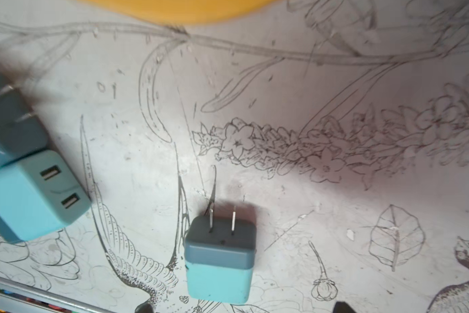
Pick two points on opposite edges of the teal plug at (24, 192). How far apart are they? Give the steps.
Physical size ≈ 4.1 cm
Edges: (13, 163), (42, 235)
Apparent size = sqrt((42 - 13)^2 + (235 - 163)^2) = 78 px
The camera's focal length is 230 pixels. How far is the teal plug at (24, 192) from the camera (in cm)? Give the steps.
Distance from the camera = focal length * physical size / apparent size = 230 * 4.1 / 78 = 12.1 cm
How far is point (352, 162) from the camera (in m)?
0.128
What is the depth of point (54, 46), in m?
0.115
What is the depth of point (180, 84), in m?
0.118
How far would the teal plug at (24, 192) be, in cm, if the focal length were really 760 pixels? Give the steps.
Distance from the camera = focal length * physical size / apparent size = 760 * 4.1 / 78 = 39.9 cm
